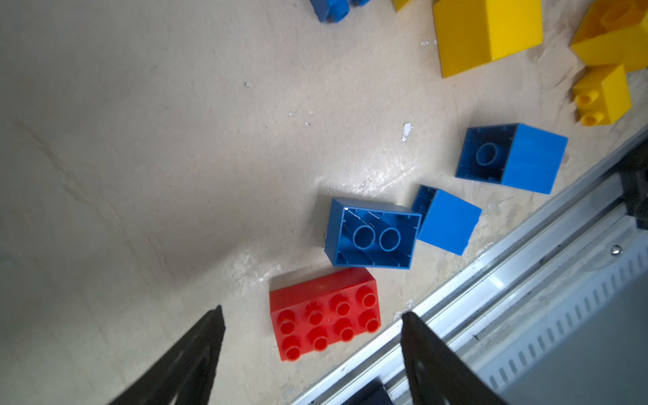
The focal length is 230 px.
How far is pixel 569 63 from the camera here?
0.157 m

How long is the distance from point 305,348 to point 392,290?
6.9cm

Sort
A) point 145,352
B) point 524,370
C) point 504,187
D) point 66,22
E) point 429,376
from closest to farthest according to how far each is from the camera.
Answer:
point 429,376 → point 66,22 → point 145,352 → point 504,187 → point 524,370

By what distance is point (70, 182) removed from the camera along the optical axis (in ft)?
0.359

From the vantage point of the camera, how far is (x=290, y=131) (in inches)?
4.97

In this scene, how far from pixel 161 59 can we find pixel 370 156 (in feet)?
0.386

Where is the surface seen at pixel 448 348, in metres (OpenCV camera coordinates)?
(0.042, 0.044, 0.070)

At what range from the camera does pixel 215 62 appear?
11.3 centimetres

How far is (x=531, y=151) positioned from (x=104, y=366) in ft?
0.868

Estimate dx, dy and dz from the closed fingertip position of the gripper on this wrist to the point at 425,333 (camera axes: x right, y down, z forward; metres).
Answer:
(0.039, -0.007, -0.016)

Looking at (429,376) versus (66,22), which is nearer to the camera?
(429,376)

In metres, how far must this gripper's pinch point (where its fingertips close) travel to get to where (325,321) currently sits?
0.042

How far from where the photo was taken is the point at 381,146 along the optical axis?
0.139 m

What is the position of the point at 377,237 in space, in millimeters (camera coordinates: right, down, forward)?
(36, 22, 129)

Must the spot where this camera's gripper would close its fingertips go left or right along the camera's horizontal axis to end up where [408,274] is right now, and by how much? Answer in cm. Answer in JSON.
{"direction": "right", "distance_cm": 6.7}

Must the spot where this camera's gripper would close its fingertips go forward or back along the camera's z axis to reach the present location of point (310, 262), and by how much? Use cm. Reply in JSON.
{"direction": "forward", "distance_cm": 4.8}

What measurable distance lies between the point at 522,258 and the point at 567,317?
3.20 inches

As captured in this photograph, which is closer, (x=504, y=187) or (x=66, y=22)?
(x=66, y=22)

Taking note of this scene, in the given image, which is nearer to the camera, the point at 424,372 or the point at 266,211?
the point at 424,372

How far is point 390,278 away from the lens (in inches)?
6.18

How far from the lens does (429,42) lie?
0.134 metres

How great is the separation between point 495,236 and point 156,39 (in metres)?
0.240

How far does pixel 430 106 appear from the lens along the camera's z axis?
141 millimetres

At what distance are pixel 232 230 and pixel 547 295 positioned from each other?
0.258 m

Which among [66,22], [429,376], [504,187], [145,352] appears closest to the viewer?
[429,376]

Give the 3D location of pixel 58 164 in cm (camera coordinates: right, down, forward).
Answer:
(-12.1, -1.4, 10.7)

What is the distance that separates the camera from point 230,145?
0.121 m
